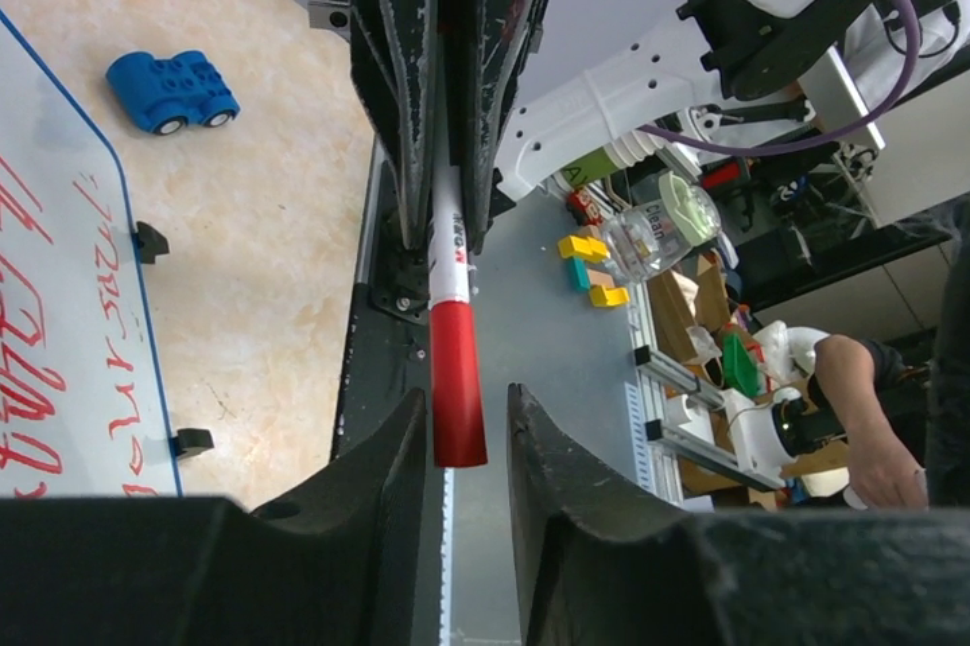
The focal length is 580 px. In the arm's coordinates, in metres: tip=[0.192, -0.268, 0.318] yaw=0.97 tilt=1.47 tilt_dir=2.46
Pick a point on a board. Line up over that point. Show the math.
Board: pixel (27, 396)
Going straight down, the gripper lands at: (467, 398)
Offset right in the picture ≈ -0.083 m
Offset up in the picture ≈ 0.031 m
Picture right, in the arm's axes = (cos(yaw), sin(yaw)) = (cos(0.97), sin(0.97)) = (0.565, 0.825)
Picture up, in the arm's axes = (-sin(yaw), cos(yaw)) = (-0.825, 0.565)
Move = offset right × picture right + offset up × picture up = -0.083 × (0.565, 0.825) + 0.031 × (-0.825, 0.565) = (-0.072, -0.051) m
Goal = tip + move = (0.192, -0.268) + (-0.072, -0.051) = (0.120, -0.319) m
Length of the move = √((-0.072)² + (-0.051)²) = 0.088 m
Lined up to begin with (within 0.02 m)? 0.088 ≥ 0.02, so no
